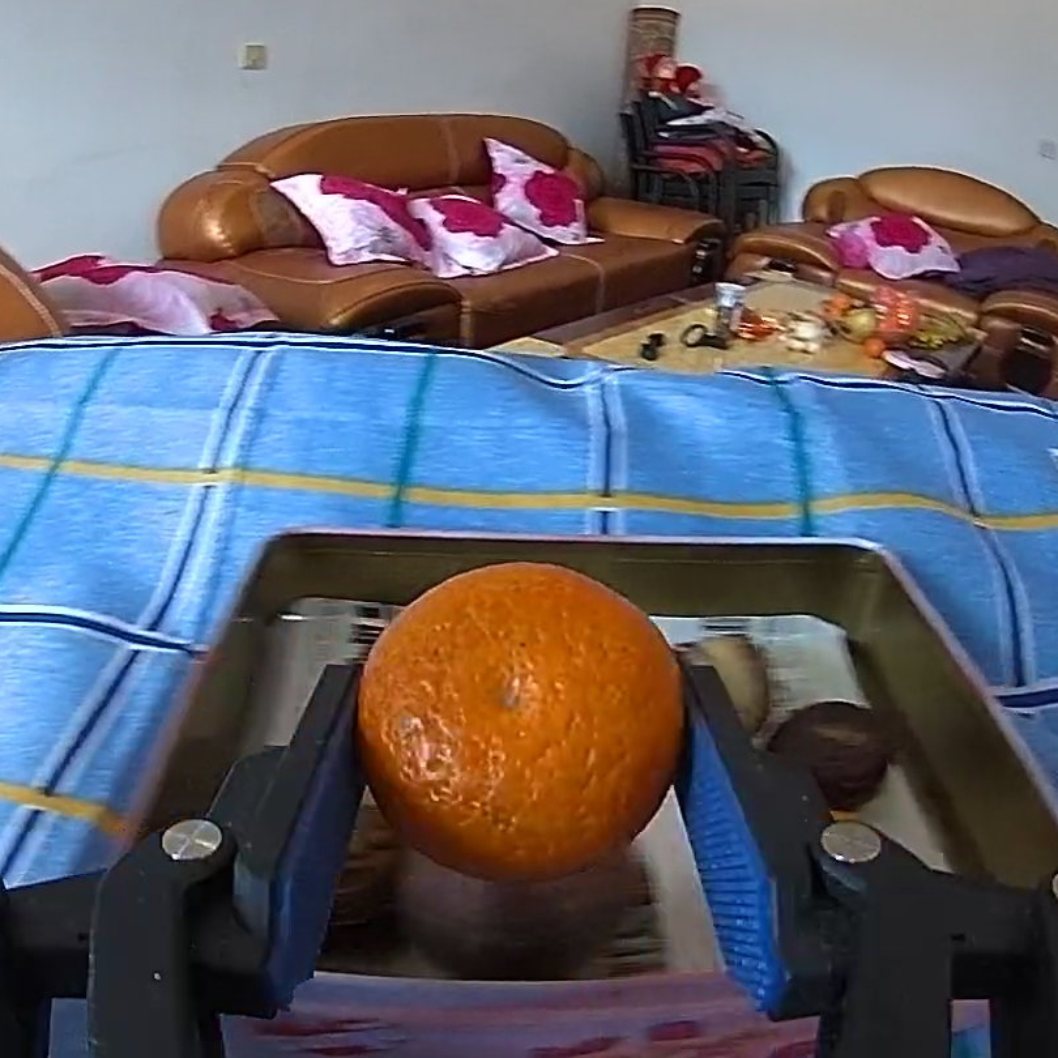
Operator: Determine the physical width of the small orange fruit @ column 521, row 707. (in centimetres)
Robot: 4.3
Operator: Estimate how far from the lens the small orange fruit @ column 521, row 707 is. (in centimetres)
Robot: 9.7
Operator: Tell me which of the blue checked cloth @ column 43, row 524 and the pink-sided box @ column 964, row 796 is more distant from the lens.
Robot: blue checked cloth
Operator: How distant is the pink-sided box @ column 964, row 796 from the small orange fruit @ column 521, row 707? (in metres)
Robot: 0.154
